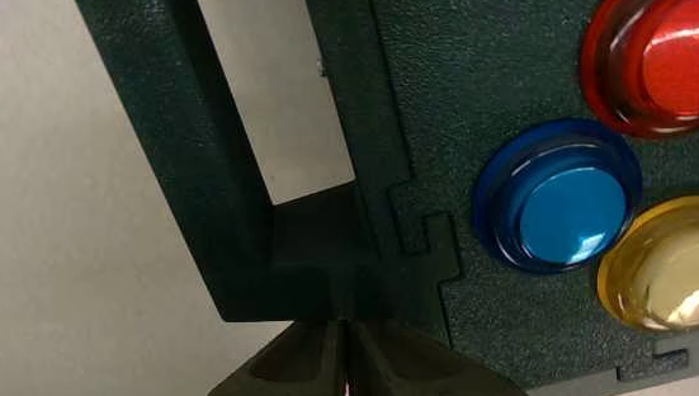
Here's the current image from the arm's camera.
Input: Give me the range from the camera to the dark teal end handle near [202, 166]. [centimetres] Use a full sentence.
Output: In camera coordinates, the dark teal end handle near [202, 166] has a depth of 9.7 centimetres.
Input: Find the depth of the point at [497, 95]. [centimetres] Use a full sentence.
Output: The z-distance from the camera to the point at [497, 95] is 10.5 centimetres.
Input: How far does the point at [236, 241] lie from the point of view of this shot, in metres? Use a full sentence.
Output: From where the picture was taken, the point at [236, 241] is about 0.104 metres away.
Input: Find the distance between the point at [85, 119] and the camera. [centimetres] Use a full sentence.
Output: The point at [85, 119] appears at a camera distance of 18.6 centimetres.
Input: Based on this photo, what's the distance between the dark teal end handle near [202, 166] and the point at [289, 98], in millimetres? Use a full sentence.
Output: Between the dark teal end handle near [202, 166] and the point at [289, 98], the distance is 98 millimetres.
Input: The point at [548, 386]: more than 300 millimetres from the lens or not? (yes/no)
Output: no
